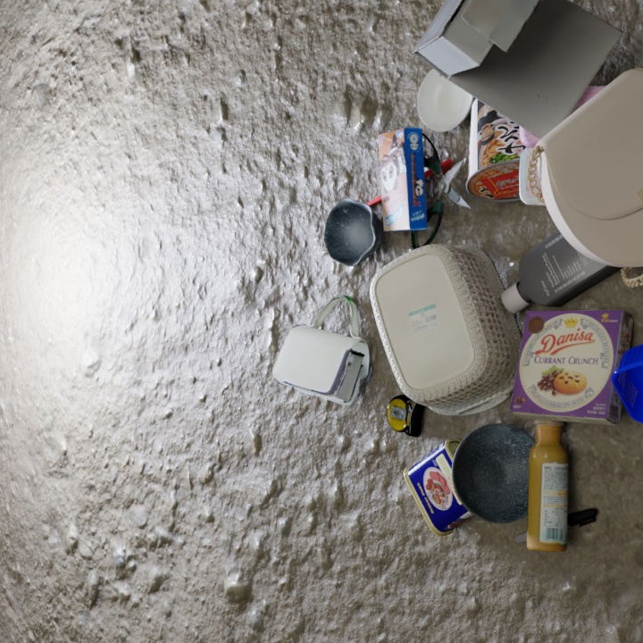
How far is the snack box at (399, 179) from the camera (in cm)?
125.0
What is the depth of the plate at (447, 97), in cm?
124.0
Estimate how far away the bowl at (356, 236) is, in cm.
132.6
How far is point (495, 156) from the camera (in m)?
1.073
